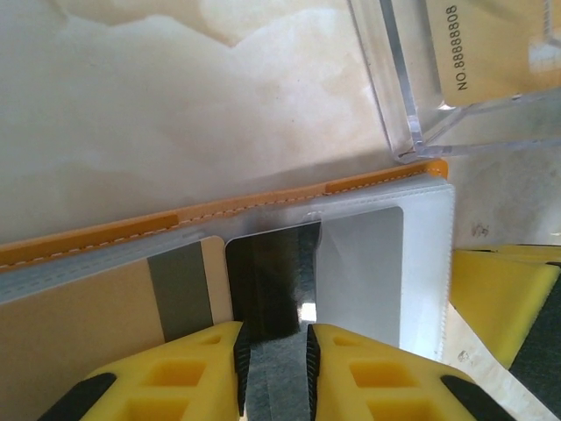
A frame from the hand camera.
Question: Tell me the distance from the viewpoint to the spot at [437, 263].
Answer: 0.115 m.

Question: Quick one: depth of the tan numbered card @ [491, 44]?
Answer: 0.098 m.

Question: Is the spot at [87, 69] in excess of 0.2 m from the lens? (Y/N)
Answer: N.

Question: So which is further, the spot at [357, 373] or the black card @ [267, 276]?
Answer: The black card @ [267, 276].

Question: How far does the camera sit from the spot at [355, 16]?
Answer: 0.097 m.

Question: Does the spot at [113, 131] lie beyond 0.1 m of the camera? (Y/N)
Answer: N.

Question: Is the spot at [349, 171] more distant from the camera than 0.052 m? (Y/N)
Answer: Y.

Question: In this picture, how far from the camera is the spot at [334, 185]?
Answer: 0.107 m.

